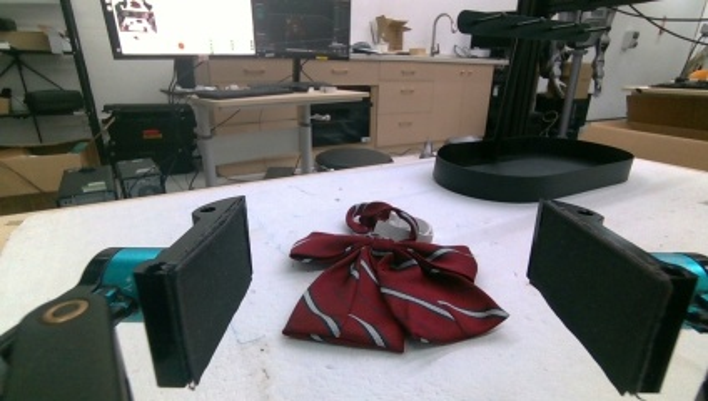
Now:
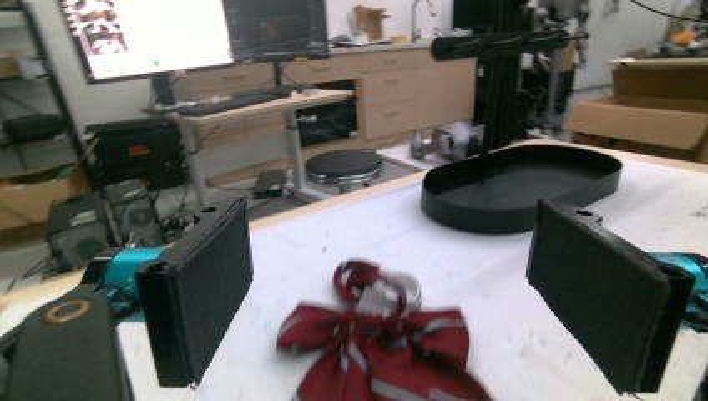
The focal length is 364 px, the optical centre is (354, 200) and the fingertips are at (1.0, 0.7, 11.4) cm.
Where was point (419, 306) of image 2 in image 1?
[429, 239]
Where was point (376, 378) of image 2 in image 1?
[386, 287]
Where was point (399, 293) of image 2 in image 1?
[412, 225]
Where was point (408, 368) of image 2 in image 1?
[416, 283]
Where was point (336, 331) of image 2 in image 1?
[348, 250]
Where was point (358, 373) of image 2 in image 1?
[368, 282]
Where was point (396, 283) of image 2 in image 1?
[409, 218]
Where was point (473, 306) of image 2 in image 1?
[482, 248]
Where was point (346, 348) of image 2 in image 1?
[357, 264]
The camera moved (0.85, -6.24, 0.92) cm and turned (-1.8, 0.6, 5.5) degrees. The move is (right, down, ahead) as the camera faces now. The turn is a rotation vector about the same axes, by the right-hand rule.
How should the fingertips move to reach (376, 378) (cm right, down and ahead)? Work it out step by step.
Match in image 1: (386, 287)
Lens distortion: small
Without the rotation = (386, 287) rotated by (1.8, -0.6, -5.5) degrees = (390, 272)
Disparity in y = 272 − 378 = -106 px
Pixels from centre = 272 − 200 = 72 px
Depth = (focal length × move down − pixels from centre × move ahead) ÷ disparity = (364 × (-6.24) − 72 × 0.92) ÷ (-106) = (-2271.36 − 66.24) ÷ (-106) = -2337.6 ÷ (-106) = 22.1 cm
Right of the camera = (x − centre x) × depth ÷ focal length = (376 − 354) × 22.1 ÷ 364 = 1.3 cm
Down from the camera = (y − centre y) × depth ÷ focal length = (378 − 200) × 22.1 ÷ 364 = 10.8 cm
Offset = (right, down, depth) − fingertips = (1.3, 10.8, 22.1) − (1.0, 0.7, 11.4) = (0.3, 10.1, 10.7) cm
Is that point where the fingertips would close? no
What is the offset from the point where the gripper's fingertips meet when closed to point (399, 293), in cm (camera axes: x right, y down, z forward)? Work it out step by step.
Match in image 1: (412, 225)
Lens distortion: small
Without the rotation = (412, 225) rotated by (1.8, -0.6, -5.5) degrees = (410, 208)
Disparity in y = 208 − 293 = -85 px
Pixels from centre = 208 − 200 = 8 px
Depth = (focal length × move down − pixels from centre × move ahead) ÷ disparity = (364 × (-6.24) − 8 × 0.92) ÷ (-85) = (-2271.36 − 7.36) ÷ (-85) = -2278.72 ÷ (-85) = 26.8 cm
Right of the camera = (x − centre x) × depth ÷ focal length = (399 − 354) × 26.8 ÷ 364 = 3.3 cm
Down from the camera = (y − centre y) × depth ÷ focal length = (293 − 200) × 26.8 ÷ 364 = 6.8 cm
Offset = (right, down, depth) − fingertips = (3.3, 6.8, 26.8) − (1.0, 0.7, 11.4) = (2.3, 6.1, 15.4) cm
Is that point where the fingertips would close? no
